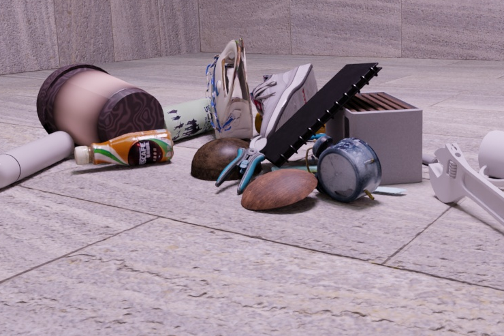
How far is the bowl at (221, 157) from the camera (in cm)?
107.0
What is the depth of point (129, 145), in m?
1.087
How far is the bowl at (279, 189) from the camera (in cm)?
89.5
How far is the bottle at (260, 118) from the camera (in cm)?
133.9
